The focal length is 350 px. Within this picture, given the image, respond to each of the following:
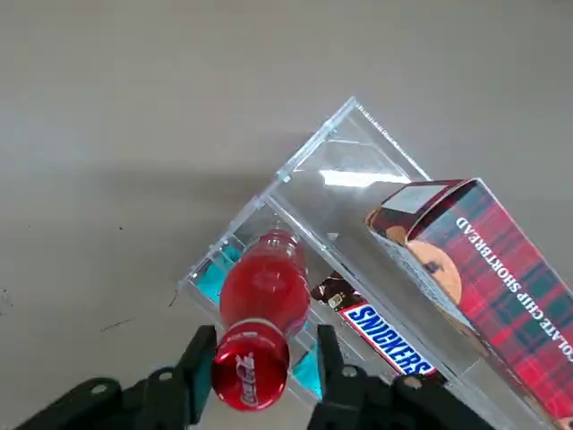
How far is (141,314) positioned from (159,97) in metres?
0.24

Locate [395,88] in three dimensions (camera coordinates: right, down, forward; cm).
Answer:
(11.4, -13.6, 36.5)

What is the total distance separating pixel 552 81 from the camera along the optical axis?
36.3cm

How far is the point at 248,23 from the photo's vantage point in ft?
1.18

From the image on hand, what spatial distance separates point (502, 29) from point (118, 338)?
1.770 feet

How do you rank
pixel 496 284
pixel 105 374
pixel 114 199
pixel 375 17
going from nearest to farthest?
pixel 496 284 < pixel 375 17 < pixel 114 199 < pixel 105 374

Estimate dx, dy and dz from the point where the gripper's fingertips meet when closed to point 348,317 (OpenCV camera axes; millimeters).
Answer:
(60, 30, 135)

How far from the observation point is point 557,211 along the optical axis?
14.88 inches

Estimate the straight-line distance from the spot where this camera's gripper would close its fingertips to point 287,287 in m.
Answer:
0.03

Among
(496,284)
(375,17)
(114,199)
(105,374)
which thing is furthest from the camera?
(105,374)

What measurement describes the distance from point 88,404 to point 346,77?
35.5 centimetres

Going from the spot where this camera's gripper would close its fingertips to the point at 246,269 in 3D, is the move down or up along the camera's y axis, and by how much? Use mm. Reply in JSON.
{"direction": "up", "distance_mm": 27}

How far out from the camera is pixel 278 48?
0.36 m

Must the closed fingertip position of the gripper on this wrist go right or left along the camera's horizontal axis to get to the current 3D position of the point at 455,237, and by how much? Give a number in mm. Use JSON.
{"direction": "right", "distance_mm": 77}

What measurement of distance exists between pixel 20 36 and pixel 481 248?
46.8 cm

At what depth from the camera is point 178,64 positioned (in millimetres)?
364

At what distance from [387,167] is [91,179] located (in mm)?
321

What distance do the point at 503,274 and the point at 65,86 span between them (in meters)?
0.43

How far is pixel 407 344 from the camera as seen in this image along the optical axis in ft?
0.95

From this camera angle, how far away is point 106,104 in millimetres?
369

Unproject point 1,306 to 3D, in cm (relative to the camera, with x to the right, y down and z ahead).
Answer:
(-33.0, 10.4, 39.7)

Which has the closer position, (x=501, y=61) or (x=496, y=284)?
(x=496, y=284)

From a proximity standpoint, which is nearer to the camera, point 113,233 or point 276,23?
point 276,23

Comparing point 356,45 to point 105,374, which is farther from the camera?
point 105,374

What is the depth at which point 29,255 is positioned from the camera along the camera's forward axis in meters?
0.39

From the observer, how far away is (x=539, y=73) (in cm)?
36.2

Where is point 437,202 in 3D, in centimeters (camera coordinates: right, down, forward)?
(6.4, -0.6, 14.7)
